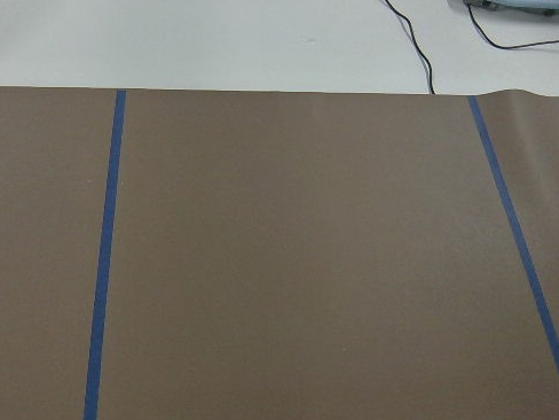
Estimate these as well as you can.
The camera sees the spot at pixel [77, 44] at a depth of 73 cm.
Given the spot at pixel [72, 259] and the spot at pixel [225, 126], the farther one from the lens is the spot at pixel [225, 126].
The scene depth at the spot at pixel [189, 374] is 43 cm.
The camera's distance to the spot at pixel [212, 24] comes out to 79 cm.
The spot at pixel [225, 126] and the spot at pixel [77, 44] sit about 32 cm from each other.
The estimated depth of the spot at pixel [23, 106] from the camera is 55 cm.
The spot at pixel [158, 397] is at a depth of 42 cm.
